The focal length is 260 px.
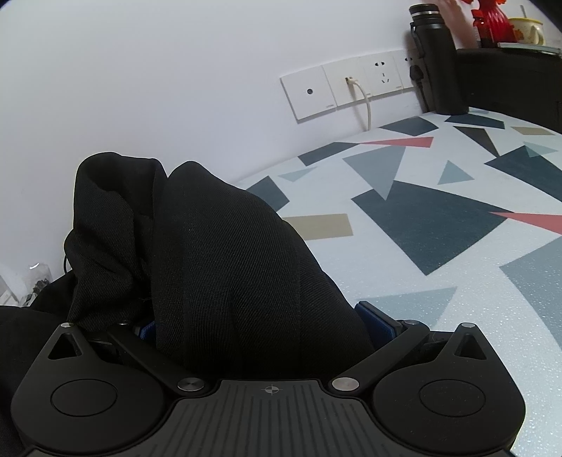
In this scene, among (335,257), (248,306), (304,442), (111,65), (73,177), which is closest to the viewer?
(304,442)

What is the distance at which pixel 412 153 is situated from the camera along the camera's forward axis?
33.1 cm

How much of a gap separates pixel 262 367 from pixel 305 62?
507 millimetres

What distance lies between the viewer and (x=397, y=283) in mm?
178

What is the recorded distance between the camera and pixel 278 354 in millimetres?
90

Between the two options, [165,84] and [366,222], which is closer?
[366,222]

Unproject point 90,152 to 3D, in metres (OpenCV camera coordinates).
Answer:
(-0.353, -0.186, 0.412)

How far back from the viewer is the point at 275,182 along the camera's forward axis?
0.408 meters

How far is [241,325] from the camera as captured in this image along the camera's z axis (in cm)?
8.9

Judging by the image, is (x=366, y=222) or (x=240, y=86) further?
(x=240, y=86)

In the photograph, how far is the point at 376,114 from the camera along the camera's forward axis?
469mm

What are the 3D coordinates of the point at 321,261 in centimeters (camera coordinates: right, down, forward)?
(4.6, 1.2, 22.9)

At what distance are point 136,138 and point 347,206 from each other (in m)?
0.397

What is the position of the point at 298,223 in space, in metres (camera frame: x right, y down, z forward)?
(0.032, -0.025, 0.288)

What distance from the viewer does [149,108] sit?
400 millimetres

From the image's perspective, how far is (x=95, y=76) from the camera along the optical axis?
1.109 ft

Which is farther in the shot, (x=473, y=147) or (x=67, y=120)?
(x=67, y=120)

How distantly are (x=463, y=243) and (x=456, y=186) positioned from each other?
0.101 m

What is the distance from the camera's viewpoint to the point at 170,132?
1.417 ft

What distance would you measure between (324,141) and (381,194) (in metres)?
0.257

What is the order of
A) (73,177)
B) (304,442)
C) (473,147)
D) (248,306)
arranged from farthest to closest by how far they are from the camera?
1. (73,177)
2. (473,147)
3. (248,306)
4. (304,442)

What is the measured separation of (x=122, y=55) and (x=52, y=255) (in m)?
0.485

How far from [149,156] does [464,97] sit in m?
0.657
